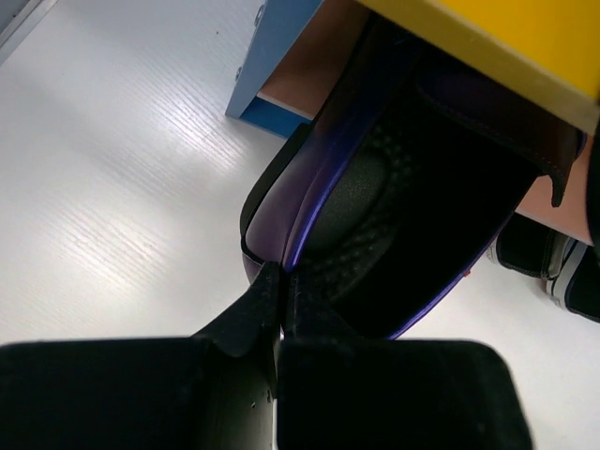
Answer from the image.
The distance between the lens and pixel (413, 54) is 11.3 cm.
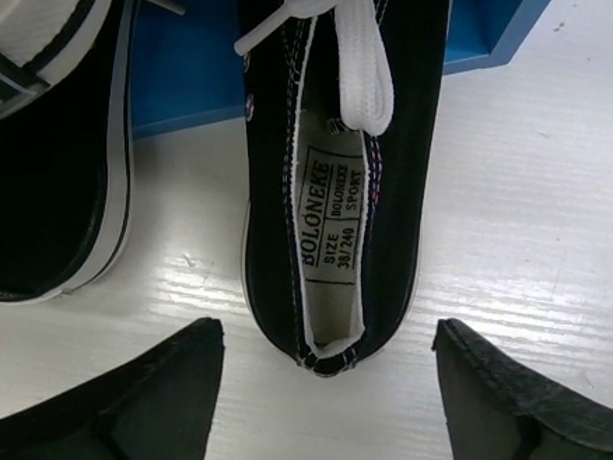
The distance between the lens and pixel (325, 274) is 17.7 cm.
